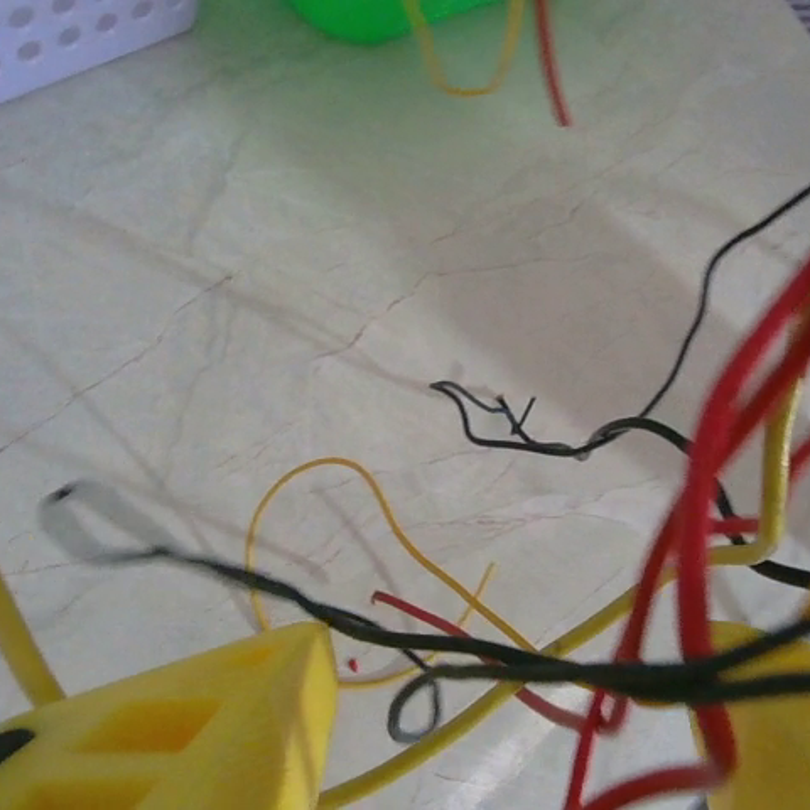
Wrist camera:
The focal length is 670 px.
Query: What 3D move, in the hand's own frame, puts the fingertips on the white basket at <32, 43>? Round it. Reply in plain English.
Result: 0.16 m to the left, 0.09 m up and 0.19 m forward in the gripper frame.
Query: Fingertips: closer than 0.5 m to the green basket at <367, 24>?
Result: yes
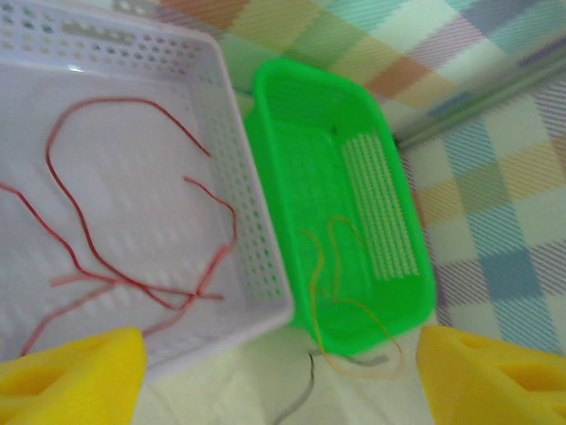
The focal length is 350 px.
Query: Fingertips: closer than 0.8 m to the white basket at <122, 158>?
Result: yes
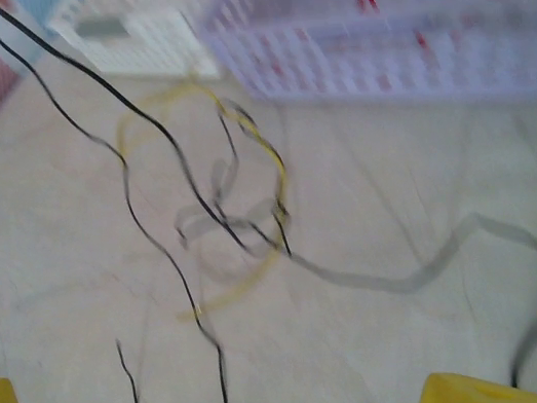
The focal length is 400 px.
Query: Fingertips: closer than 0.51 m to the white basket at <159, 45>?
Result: yes
